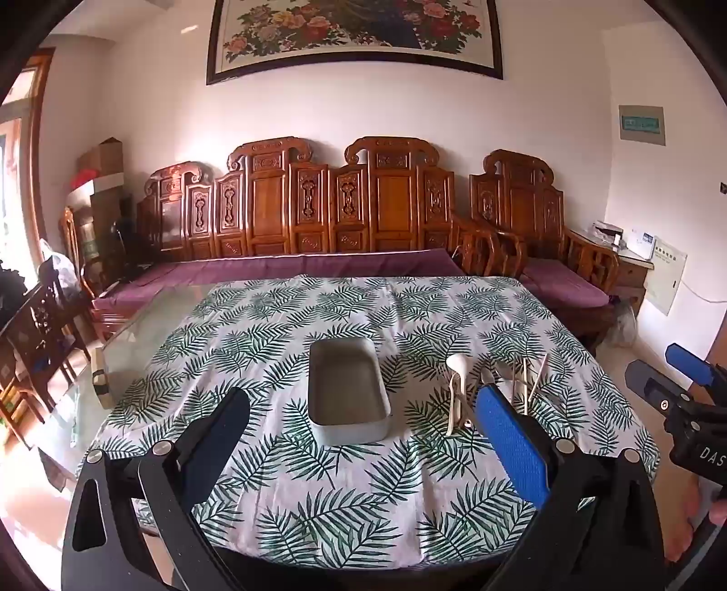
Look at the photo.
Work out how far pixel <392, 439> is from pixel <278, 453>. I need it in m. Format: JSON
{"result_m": 0.177}
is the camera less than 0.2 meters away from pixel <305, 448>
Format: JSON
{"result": false}
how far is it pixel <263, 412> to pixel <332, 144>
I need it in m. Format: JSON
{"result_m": 1.445}
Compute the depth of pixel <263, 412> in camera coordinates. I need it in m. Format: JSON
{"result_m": 0.440}
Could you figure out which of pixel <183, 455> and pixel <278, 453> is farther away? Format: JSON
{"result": "pixel <278, 453>"}
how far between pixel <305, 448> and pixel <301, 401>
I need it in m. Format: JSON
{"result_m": 0.102}
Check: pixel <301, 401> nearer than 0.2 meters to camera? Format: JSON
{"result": false}
